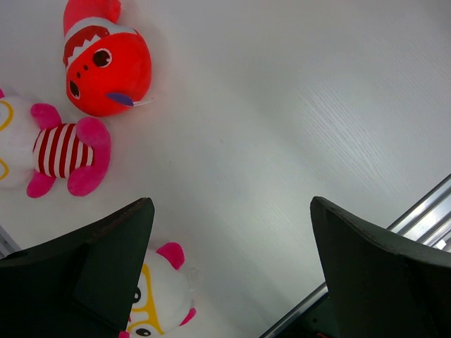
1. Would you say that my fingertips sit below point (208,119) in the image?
Yes.
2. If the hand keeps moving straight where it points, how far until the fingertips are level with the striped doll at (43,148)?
~168 millimetres.
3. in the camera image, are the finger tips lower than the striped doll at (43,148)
Yes.
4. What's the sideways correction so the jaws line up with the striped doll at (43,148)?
246 millimetres left.
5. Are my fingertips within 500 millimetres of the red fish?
Yes.
